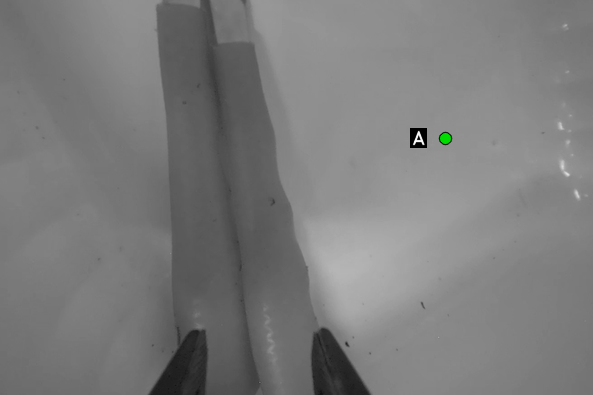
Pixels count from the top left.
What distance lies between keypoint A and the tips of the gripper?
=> 115mm.
